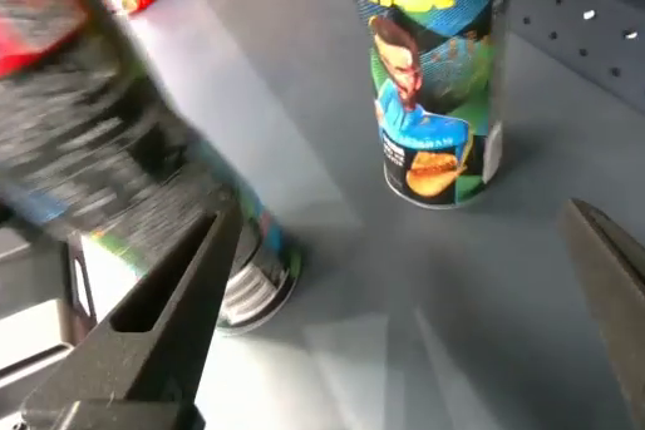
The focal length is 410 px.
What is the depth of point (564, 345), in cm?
17.5
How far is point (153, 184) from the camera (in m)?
0.122
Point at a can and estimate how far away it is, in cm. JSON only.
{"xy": [438, 38], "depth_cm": 14.7}
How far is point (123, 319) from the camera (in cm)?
8.0
